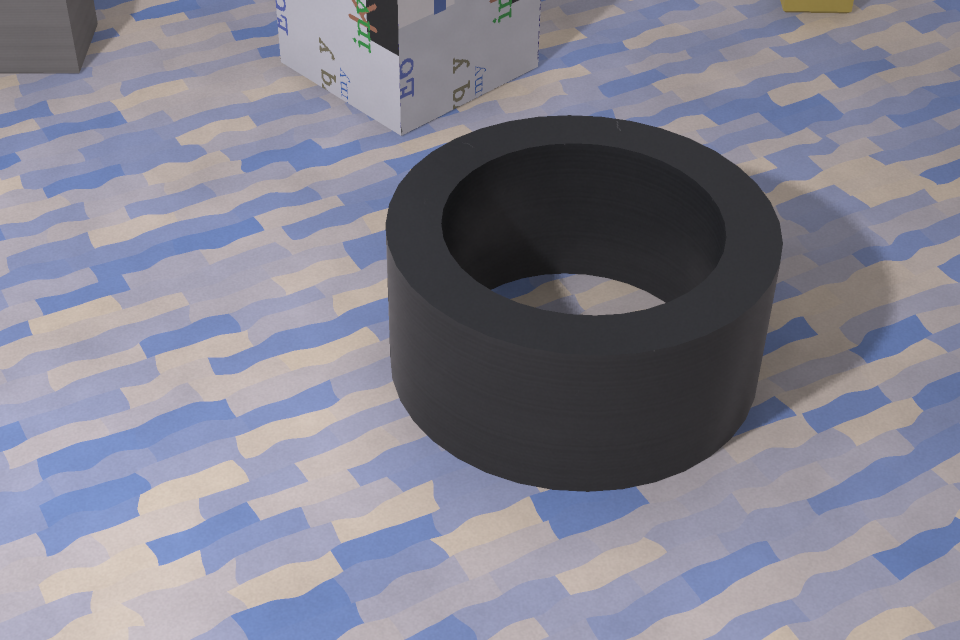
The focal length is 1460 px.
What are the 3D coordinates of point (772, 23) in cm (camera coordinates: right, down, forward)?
(11.4, -11.6, 57.0)

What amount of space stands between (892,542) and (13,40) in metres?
0.35

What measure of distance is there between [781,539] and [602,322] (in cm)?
7.3

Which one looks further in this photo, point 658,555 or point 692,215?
point 692,215

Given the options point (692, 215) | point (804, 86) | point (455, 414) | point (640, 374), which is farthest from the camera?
point (804, 86)

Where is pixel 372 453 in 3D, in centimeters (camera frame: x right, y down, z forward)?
(-2.9, 3.6, 39.0)

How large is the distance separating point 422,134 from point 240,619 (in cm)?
21.3

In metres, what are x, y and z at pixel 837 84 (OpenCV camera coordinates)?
(0.131, -0.087, 0.536)

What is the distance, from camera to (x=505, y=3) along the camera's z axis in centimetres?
51.0

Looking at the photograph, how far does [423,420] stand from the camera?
0.39 meters

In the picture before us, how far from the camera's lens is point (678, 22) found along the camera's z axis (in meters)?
0.57

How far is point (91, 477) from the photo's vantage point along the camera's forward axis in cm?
38.2

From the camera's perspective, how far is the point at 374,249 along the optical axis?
458 millimetres

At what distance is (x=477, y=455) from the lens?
38.3 cm

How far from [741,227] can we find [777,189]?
102 mm

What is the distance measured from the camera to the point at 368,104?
51.1cm

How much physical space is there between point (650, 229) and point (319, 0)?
15.4 cm

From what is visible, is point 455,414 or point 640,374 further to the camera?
point 455,414

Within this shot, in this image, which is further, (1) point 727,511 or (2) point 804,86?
(2) point 804,86

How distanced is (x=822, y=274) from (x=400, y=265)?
148 millimetres

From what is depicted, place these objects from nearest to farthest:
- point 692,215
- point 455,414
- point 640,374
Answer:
point 640,374
point 455,414
point 692,215

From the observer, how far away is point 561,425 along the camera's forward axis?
0.37m

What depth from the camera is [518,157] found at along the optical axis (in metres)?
0.42
